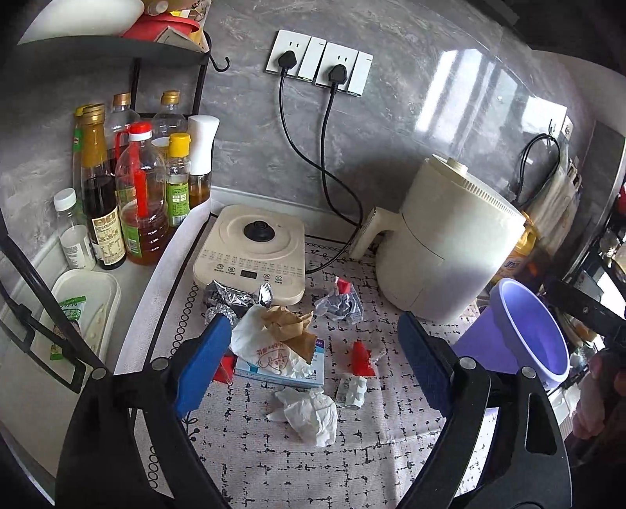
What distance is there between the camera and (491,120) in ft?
1.229

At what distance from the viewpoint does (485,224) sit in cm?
27.7

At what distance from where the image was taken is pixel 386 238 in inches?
17.53

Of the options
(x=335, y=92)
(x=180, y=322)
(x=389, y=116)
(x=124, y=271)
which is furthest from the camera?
(x=389, y=116)

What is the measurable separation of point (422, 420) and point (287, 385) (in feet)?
0.647

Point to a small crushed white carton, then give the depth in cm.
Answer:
(352,392), 25.0 cm

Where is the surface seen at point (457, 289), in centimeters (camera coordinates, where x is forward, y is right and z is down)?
(34.7, 24.2, 6.4)

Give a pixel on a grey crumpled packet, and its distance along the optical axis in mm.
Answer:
[340, 307], 335 mm

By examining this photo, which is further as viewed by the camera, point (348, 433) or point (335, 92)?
point (335, 92)

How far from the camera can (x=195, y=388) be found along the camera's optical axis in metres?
0.072

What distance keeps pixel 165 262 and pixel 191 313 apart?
0.084 meters

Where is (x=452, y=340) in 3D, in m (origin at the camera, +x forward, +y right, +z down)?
(0.383, 0.269, 0.172)

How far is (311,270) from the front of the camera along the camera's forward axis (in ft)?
1.356

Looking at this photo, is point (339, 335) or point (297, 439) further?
point (339, 335)

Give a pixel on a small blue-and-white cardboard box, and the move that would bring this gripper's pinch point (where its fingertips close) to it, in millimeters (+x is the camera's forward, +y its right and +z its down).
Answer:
(309, 372), offset (123, -3, 106)

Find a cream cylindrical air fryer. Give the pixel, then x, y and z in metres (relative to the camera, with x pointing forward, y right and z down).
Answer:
[450,243], at (0.310, 0.201, -0.011)

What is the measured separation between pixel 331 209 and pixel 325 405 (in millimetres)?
389

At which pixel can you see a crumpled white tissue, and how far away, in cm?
(313, 415), 21.4 cm

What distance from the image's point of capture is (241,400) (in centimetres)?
22.5

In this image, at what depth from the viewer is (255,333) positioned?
0.266 metres

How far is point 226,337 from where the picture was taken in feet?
0.355

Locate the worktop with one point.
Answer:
(297, 462)

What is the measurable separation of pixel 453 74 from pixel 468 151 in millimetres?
180
